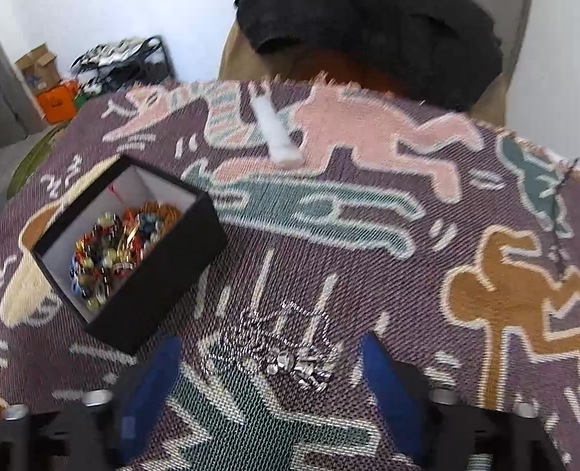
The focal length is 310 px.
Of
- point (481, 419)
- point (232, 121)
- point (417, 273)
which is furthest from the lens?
point (232, 121)

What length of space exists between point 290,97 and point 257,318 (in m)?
0.253

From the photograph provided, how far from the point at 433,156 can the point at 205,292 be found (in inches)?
10.06

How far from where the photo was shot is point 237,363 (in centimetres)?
18.5

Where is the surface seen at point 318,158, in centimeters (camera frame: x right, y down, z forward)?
(2.8, -7.4, 29.0)

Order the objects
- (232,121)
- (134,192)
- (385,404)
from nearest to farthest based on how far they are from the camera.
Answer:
(385,404), (134,192), (232,121)

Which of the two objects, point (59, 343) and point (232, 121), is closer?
point (59, 343)

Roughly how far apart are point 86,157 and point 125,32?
173.6 cm

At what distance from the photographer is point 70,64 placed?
5.175 ft

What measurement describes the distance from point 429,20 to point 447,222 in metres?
0.377

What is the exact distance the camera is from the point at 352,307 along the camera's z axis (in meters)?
0.204

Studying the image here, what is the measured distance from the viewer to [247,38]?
42.8 centimetres

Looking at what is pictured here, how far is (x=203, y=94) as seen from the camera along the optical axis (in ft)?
1.153

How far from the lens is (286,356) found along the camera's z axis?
186 millimetres

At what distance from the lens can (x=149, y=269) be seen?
0.170 metres

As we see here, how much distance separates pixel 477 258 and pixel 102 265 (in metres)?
0.286

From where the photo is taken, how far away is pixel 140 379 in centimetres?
8.2

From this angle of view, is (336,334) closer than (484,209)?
Yes

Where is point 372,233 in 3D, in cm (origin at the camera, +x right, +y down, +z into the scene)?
(6.5, -0.2, 23.6)

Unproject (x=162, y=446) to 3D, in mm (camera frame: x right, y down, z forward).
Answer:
(-80, 134, 150)

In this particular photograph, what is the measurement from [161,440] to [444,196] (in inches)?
11.77

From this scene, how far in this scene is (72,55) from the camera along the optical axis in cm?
151.6

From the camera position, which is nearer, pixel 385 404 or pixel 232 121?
pixel 385 404
